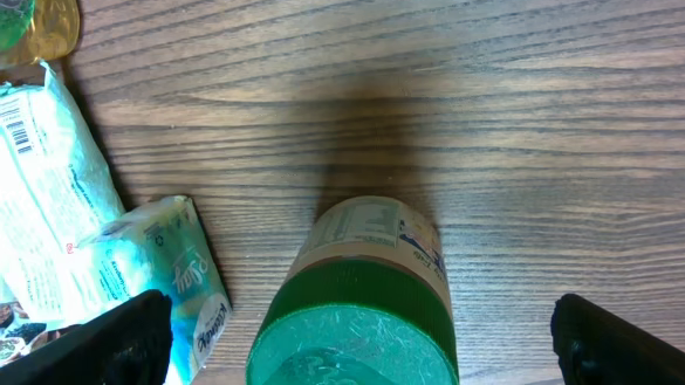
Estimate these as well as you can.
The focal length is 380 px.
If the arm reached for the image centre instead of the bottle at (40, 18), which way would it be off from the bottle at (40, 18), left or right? Right
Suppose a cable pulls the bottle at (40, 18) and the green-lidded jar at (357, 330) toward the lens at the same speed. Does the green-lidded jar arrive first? Yes
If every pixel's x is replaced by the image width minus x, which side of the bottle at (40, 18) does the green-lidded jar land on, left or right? Left
